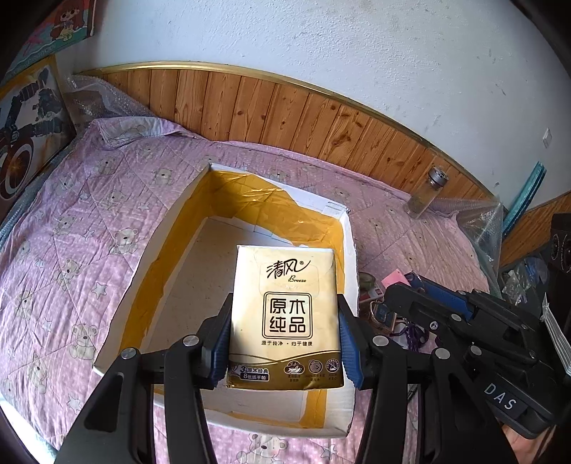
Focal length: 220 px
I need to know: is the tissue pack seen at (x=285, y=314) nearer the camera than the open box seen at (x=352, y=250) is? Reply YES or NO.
YES.
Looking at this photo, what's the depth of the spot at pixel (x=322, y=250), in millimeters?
114mm.
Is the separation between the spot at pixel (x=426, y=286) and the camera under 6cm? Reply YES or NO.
NO.
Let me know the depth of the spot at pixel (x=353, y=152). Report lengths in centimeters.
60.8cm.
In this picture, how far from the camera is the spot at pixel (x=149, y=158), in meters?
0.447m.
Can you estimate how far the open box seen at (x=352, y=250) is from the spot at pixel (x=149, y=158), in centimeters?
51.2cm.
